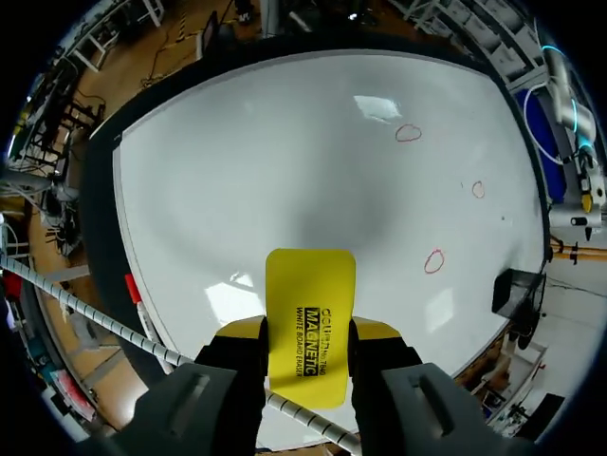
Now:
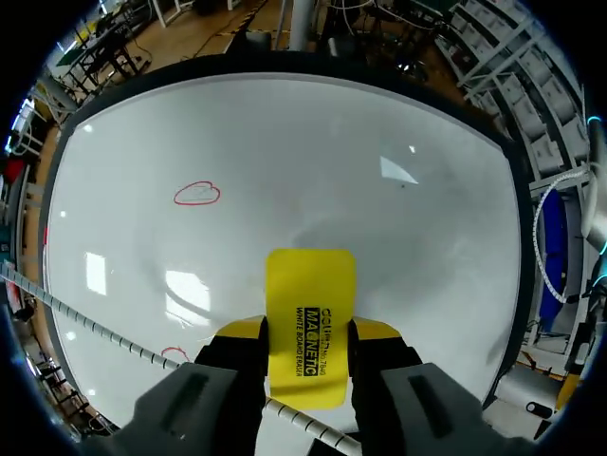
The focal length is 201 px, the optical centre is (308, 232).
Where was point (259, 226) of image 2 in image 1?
[445, 146]
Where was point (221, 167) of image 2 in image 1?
[411, 115]
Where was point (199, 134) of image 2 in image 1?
[380, 94]
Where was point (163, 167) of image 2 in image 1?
[370, 118]
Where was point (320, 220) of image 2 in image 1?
[460, 138]
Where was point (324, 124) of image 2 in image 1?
[433, 87]
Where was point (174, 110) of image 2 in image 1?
[335, 75]
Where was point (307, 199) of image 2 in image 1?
[452, 128]
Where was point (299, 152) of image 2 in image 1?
[435, 104]
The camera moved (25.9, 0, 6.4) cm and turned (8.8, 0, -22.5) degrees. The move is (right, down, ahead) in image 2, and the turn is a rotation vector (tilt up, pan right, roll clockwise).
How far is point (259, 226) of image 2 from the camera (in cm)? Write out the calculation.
Match in image 1: (445, 146)
Lens distortion: too large to triangulate
Depth ≈ 16.1 cm
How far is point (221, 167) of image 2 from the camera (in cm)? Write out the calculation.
Match in image 1: (411, 115)
Lens distortion: too large to triangulate
Depth ≈ 16.2 cm
